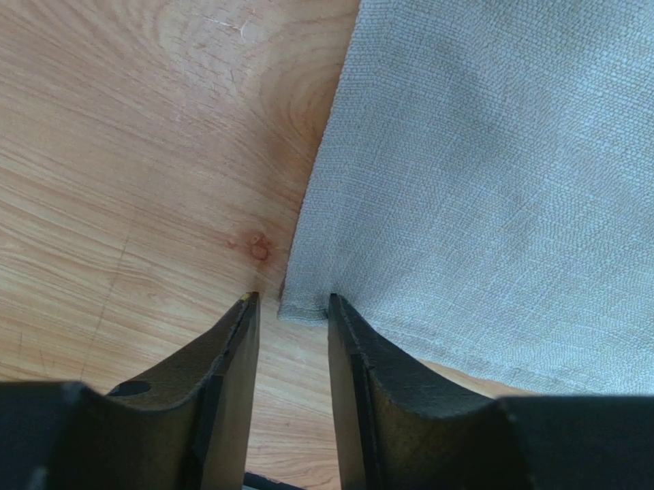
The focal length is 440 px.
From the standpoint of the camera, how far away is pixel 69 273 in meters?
0.147

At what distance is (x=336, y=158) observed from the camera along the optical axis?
127mm

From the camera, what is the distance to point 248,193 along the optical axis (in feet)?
0.438

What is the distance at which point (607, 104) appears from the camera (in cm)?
12.1

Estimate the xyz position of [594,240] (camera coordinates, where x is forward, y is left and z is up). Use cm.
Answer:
(14.2, -8.2, 0.1)

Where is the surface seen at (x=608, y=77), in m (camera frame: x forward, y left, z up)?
(0.117, -0.071, 0.043)

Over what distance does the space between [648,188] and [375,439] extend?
4.71 inches

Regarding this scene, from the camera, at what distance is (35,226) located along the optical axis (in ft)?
0.453

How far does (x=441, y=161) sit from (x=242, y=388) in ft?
0.269

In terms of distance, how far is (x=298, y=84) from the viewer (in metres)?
0.118

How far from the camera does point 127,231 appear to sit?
0.139m

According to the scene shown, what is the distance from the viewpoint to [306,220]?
0.447 ft

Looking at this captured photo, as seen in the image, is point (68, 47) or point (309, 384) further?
point (309, 384)

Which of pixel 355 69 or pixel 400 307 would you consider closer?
pixel 355 69

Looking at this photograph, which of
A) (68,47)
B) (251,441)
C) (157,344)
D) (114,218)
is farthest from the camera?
(251,441)

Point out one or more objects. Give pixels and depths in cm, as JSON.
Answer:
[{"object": "napkin", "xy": [519, 173], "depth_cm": 13.1}]

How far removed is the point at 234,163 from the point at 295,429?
11.8 centimetres

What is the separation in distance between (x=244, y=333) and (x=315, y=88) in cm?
6.7
